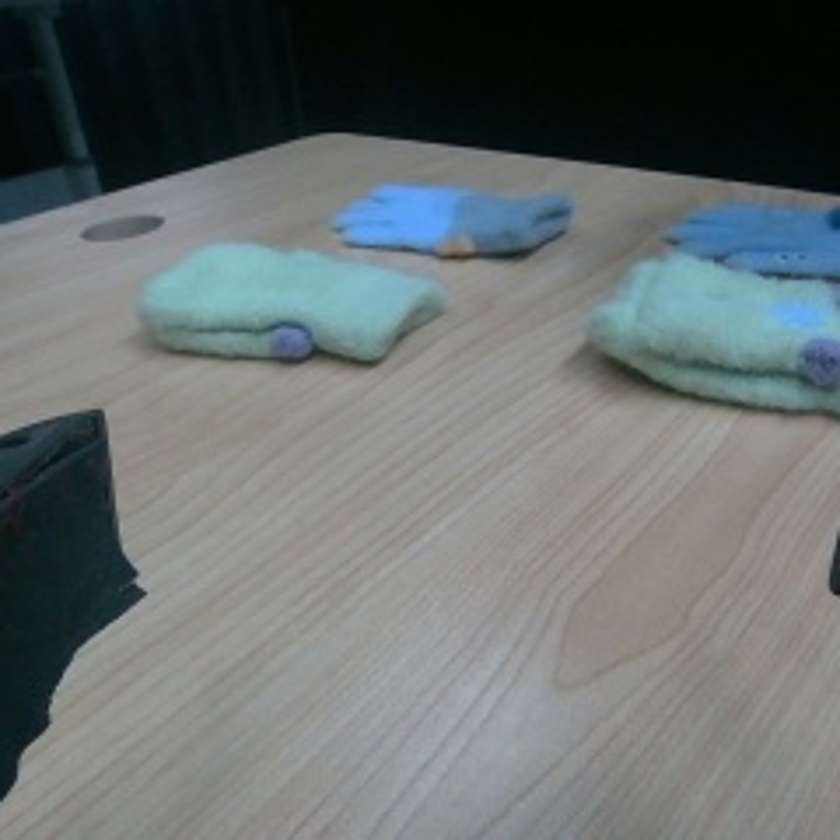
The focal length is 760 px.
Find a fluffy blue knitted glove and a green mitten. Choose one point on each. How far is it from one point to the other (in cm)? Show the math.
Fluffy blue knitted glove: at (439, 218), depth ≈ 39.9 cm
Green mitten: at (250, 302), depth ≈ 29.8 cm
Gap across the image ≈ 9.9 cm
Depth gap = 39.9 - 29.8 = 10.1 cm
Total distance = √(gap across the image² + depth gap²) = √(9.9² + 10.1²) = 14.1 cm
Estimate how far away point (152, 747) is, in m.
0.153
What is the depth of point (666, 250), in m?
0.367
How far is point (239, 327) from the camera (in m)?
0.295
